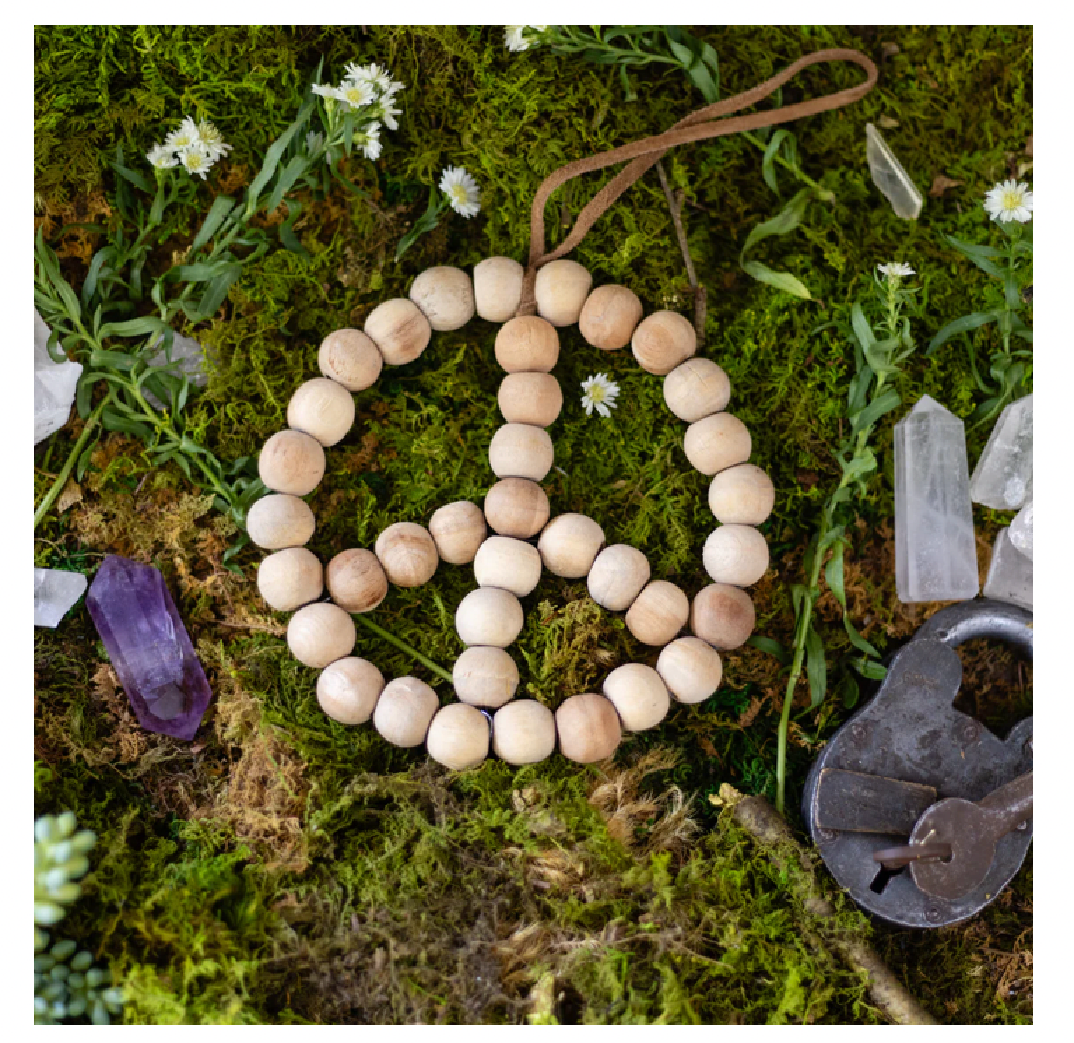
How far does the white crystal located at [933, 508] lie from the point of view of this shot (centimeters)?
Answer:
43 cm
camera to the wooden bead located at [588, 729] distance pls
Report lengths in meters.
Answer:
0.40 m
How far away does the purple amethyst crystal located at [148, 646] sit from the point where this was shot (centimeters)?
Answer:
41 cm
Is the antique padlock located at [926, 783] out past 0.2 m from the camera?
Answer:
yes
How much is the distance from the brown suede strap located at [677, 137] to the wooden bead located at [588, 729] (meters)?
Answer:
0.18 m
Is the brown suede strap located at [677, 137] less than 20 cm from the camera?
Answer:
no
